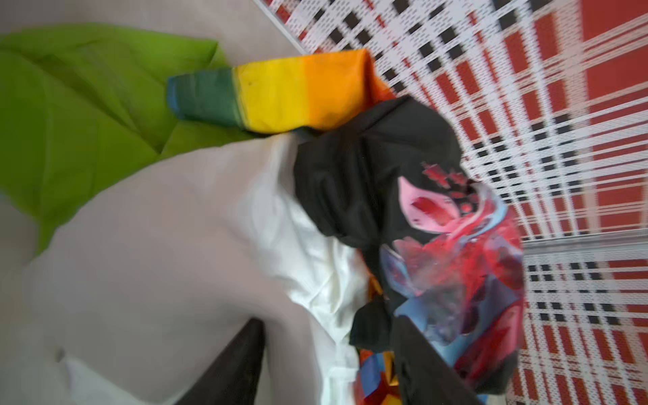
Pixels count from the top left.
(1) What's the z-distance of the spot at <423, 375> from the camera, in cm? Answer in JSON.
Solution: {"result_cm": 6.4}
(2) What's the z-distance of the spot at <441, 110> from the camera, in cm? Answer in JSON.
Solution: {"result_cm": 46.2}
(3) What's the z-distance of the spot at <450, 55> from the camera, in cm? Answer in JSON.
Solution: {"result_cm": 37.3}
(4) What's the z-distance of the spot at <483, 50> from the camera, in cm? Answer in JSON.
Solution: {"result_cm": 35.9}
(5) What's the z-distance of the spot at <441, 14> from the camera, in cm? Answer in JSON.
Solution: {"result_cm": 33.0}
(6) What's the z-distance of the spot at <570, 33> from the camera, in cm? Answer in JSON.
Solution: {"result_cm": 31.7}
